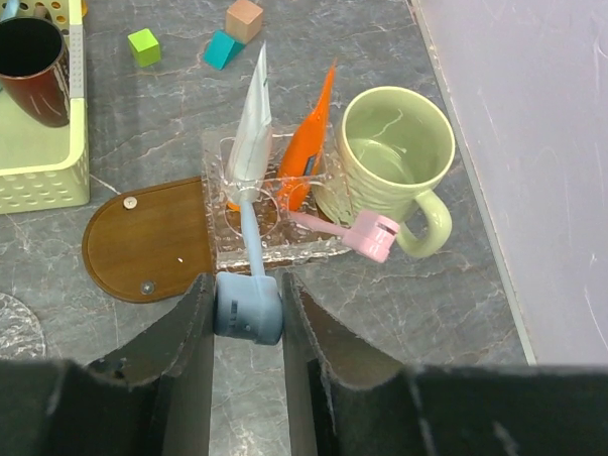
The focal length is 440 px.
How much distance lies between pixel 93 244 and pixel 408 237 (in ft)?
0.866

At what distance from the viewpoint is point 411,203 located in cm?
35.1

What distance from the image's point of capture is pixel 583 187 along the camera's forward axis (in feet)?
1.356

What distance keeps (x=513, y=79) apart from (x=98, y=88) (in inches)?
17.11

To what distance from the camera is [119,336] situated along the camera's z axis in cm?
34.7

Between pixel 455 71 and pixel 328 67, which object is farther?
pixel 455 71

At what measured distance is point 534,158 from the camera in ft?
1.522

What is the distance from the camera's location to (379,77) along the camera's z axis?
1.693ft

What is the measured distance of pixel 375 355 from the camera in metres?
0.082

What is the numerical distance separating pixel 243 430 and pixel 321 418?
0.317m

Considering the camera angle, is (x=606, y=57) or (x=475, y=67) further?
(x=475, y=67)

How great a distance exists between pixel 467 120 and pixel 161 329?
542 mm

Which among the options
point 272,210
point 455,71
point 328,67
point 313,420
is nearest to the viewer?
point 313,420

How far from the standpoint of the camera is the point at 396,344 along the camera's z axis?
399 millimetres

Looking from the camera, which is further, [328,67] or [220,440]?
[328,67]

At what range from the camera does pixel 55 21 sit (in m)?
0.408

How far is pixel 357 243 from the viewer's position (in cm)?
21.6

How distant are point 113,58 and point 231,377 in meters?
0.354

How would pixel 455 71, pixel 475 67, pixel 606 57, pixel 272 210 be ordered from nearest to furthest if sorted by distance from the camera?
pixel 272 210, pixel 606 57, pixel 475 67, pixel 455 71

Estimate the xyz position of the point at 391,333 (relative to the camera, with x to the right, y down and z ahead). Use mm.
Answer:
(77, 95, 401)

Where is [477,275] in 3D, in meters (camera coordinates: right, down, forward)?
(0.166, 0.047, 0.443)

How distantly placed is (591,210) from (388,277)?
18.1cm

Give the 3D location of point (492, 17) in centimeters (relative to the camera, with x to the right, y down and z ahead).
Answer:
(20.6, -23.2, 50.7)
